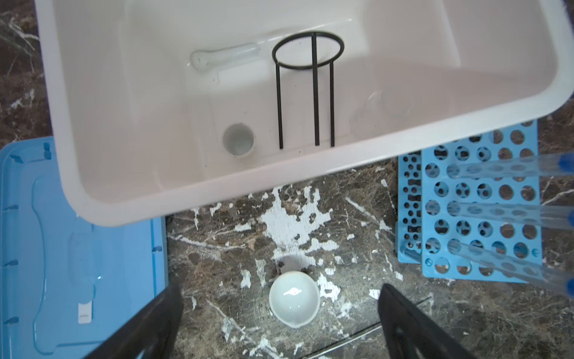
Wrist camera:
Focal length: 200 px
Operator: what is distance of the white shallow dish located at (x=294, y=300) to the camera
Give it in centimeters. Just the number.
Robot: 26.9
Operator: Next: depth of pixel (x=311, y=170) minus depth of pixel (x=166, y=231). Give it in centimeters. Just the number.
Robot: -16.7
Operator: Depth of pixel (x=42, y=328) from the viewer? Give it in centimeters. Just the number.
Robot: 27.4
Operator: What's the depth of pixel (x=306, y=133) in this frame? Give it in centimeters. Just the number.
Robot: 29.9
